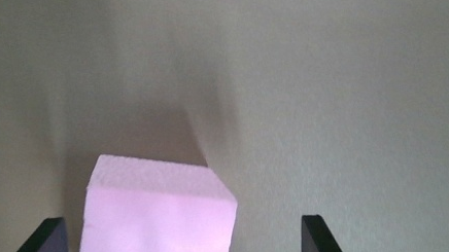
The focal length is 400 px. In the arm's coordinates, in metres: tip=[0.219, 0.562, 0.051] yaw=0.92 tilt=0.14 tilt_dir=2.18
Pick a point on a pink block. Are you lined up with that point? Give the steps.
Pink block: at (160, 218)
Spot straight below the gripper: (185, 221)
Gap right in the picture ≈ -0.009 m
Gap up in the picture ≈ 0.004 m
Picture right, in the arm's axes = (cos(yaw), sin(yaw)) = (cos(0.92), sin(0.92)) = (0.606, 0.796)
Picture up, in the arm's axes = (-sin(yaw), cos(yaw)) = (-0.796, 0.606)
Move = gap right × picture right + gap up × picture up = -0.009 × (0.606, 0.796) + 0.004 × (-0.796, 0.606) = (-0.009, -0.005) m
Target = tip + move = (0.219, 0.562) + (-0.009, -0.005) = (0.210, 0.557) m
Distance to move = √((-0.009)² + (-0.005)²) = 0.010 m
Lined up (within 0.02 m)? 0.010 < 0.02, so yes
